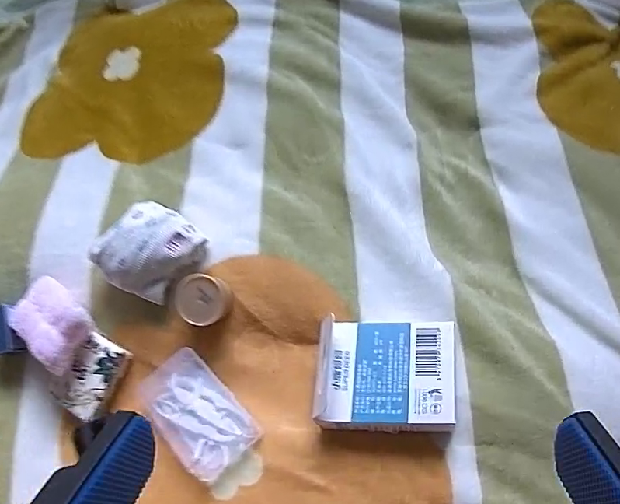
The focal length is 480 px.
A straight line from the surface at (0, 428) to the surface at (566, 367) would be 402 millimeters long.
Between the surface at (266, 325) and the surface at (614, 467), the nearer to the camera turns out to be the surface at (614, 467).
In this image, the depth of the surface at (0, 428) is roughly 282 millimeters.
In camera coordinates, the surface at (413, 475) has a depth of 249 millimeters.
